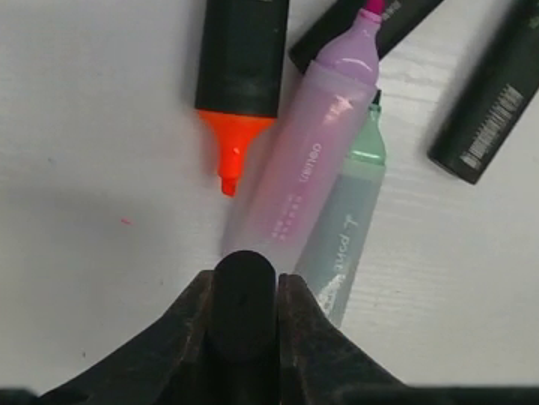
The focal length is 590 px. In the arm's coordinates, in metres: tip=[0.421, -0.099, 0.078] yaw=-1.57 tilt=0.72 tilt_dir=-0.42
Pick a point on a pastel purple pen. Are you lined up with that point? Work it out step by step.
Pastel purple pen: at (325, 119)
Going straight down, the gripper lands at: (199, 226)
Error right in the image ≈ 0.036 m
Error up in the image ≈ 0.038 m
Image right, in the arm's axes = (cos(yaw), sin(yaw)) = (cos(-1.57), sin(-1.57)) = (0.001, -1.000)
Image up, in the arm's axes = (-sin(yaw), cos(yaw)) = (1.000, 0.001)
Move = error right * image right + error up * image up = 0.036 * (0.001, -1.000) + 0.038 * (1.000, 0.001) = (0.038, -0.036) m
New position = tip + move = (0.421, -0.099) + (0.038, -0.036) = (0.459, -0.135) m
Length of the move = sqrt(0.038^2 + (-0.036)^2) = 0.052 m
Lined up (within 0.02 m)? 0.052 >= 0.02, so no
